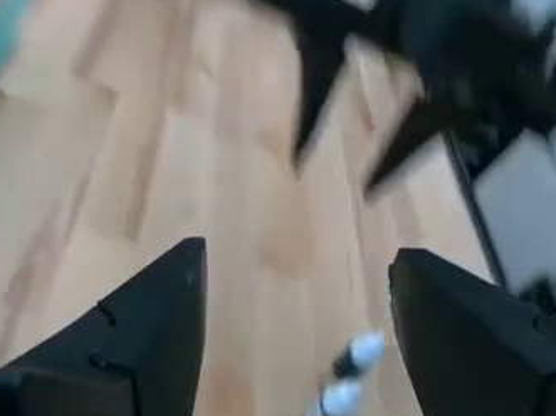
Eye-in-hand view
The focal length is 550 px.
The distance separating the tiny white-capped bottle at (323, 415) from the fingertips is 22.5cm.
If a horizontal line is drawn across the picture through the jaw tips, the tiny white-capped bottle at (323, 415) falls below it.
